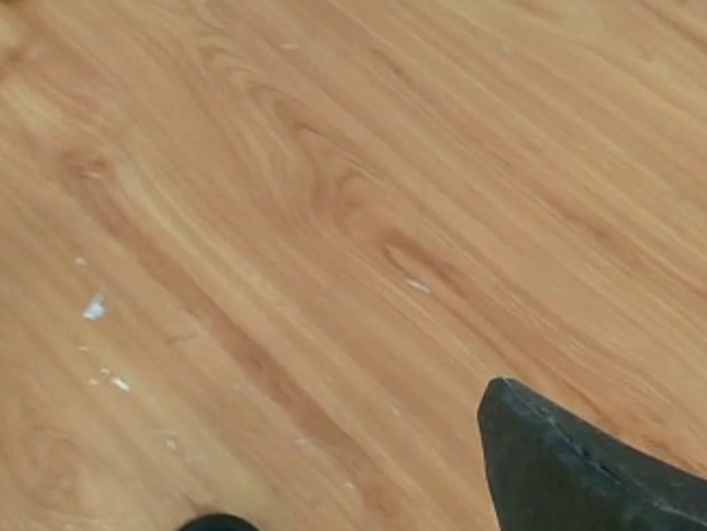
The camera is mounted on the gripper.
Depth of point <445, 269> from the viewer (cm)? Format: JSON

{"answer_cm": 42.6}

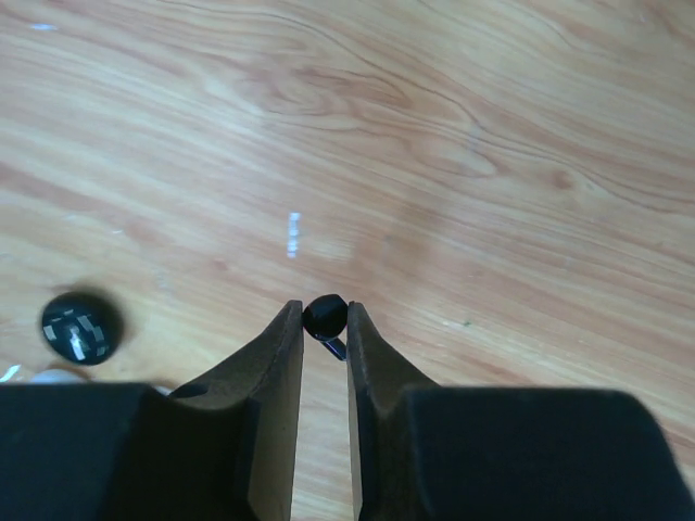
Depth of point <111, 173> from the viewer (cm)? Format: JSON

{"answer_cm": 22.8}

